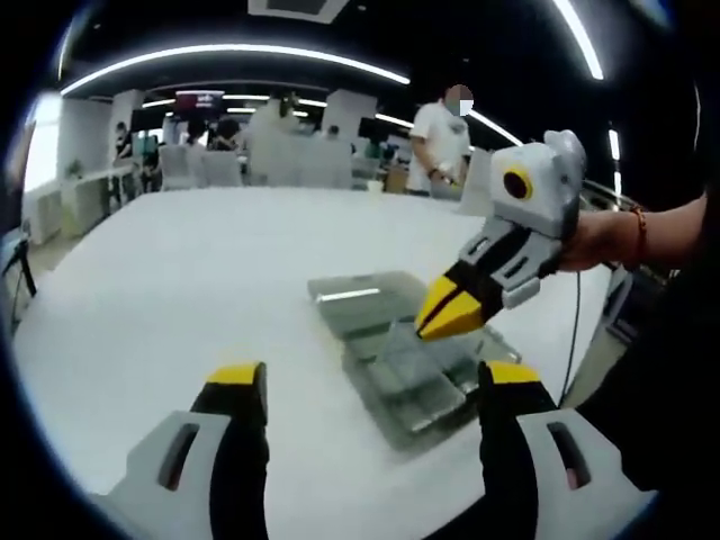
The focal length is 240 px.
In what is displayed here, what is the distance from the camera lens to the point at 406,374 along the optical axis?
184mm

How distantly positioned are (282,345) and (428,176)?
1.550 metres

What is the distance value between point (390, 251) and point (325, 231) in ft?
0.565

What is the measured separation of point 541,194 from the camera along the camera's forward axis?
5.33 inches

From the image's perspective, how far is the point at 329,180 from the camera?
122.7 centimetres

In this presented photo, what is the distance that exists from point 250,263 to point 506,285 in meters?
0.389

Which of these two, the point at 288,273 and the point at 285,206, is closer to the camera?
the point at 288,273

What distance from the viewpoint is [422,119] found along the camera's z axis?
1447mm

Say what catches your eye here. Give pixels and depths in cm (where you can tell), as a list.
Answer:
- white shirt [442,142]: 146.0 cm
- divider [395,343]: 21.9 cm
- white table [192,281]: 30.1 cm
- clear plastic compartment box [411,377]

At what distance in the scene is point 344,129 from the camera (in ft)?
14.498

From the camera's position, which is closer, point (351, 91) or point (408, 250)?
point (408, 250)

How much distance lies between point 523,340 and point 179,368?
46.4 cm

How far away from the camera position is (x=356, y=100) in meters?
4.226

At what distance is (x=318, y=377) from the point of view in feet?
0.711

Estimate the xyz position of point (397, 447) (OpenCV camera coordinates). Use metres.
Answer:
(0.024, 0.158, 0.158)

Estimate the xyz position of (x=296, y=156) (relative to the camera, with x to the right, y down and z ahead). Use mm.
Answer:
(-377, -540, 1107)

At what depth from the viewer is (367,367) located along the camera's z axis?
188 millimetres

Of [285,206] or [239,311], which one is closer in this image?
[239,311]
